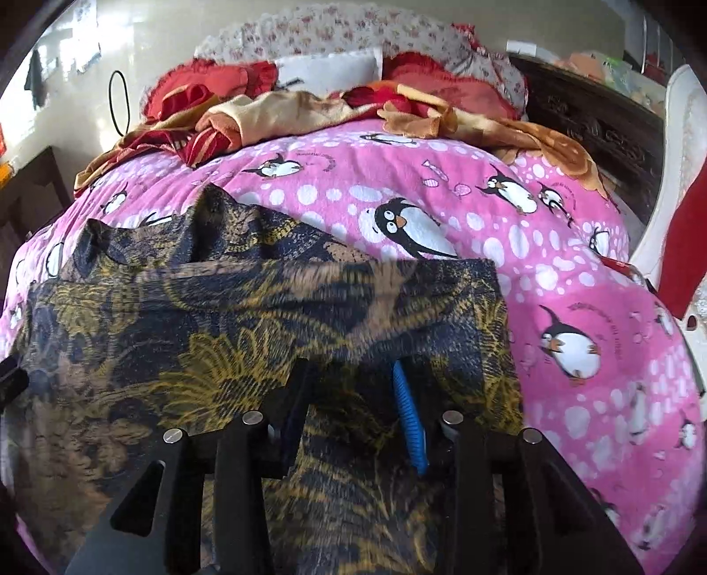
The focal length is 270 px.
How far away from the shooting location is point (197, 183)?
0.182 meters

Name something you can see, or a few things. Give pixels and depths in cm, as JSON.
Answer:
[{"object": "blanket", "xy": [552, 247], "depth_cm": 16.5}]

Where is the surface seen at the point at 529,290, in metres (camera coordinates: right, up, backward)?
(0.120, 0.004, -0.159)

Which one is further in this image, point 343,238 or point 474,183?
point 474,183

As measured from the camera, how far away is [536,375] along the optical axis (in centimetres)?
12.3

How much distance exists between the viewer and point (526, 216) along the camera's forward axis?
0.173 m

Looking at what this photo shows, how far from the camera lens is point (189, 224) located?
14.1 cm

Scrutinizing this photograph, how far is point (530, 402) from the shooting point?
114 millimetres

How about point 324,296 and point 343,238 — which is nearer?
point 324,296

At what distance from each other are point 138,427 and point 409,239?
0.176 m

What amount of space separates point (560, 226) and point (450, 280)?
0.498ft

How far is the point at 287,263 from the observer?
0.124m

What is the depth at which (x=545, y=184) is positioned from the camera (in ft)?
0.979

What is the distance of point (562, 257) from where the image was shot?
0.530 feet

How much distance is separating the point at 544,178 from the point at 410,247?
1.094 feet

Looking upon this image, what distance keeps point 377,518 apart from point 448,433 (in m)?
0.047

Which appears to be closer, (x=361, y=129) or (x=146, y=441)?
(x=146, y=441)

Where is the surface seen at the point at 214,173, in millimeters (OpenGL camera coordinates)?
(-118, 105, -191)
